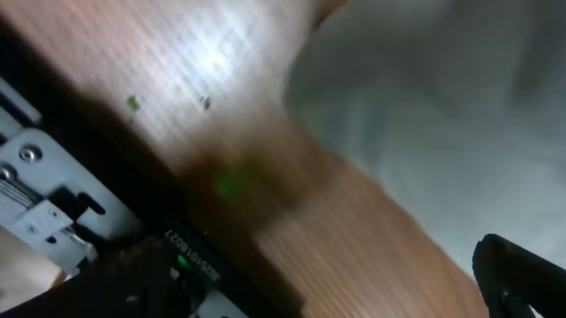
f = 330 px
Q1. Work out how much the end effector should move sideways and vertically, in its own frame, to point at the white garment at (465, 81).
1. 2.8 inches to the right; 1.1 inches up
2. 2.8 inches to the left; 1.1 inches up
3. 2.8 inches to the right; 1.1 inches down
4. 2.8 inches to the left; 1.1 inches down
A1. 1. 2.8 inches to the right; 1.1 inches up

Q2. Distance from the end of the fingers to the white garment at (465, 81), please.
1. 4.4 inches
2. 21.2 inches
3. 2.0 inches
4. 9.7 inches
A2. 1. 4.4 inches

